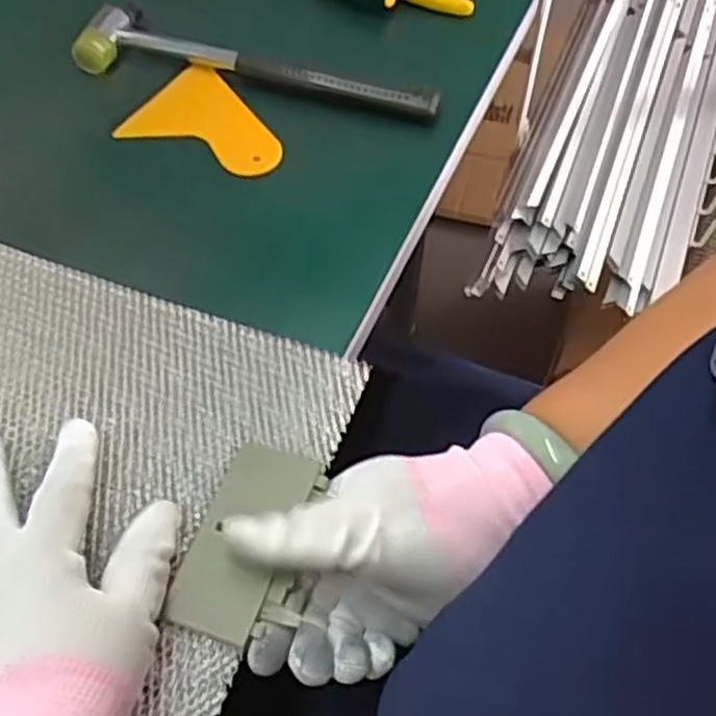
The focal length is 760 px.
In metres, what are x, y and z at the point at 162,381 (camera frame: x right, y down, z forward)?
(-0.097, 0.012, 0.381)

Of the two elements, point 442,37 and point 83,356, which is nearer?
point 83,356

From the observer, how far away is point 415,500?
0.308 m

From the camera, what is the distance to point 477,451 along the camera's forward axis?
331 millimetres

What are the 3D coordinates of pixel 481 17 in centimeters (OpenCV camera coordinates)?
(9.6, -26.6, 59.7)

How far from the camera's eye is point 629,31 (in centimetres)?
77.3

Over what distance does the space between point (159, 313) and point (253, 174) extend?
11.3cm

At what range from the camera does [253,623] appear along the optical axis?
0.308 m

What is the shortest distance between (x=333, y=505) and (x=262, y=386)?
8.8cm

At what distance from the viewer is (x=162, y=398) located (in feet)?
1.236

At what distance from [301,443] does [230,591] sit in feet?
0.249

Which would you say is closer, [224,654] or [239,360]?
[224,654]

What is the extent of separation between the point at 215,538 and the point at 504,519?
123mm

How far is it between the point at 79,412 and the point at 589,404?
0.238m

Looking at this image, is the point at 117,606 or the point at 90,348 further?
the point at 90,348

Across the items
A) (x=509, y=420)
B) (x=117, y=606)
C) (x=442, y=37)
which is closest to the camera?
(x=117, y=606)

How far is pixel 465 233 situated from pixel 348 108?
926 mm

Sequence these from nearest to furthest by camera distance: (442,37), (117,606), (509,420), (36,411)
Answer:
(117,606) → (509,420) → (36,411) → (442,37)

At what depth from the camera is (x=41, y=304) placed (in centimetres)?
39.7

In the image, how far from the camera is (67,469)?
0.328 meters

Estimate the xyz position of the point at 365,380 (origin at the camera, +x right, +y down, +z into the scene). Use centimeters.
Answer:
(0.4, 1.1, 37.4)

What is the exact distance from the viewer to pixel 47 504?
31.3 centimetres

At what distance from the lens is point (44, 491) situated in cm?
32.0
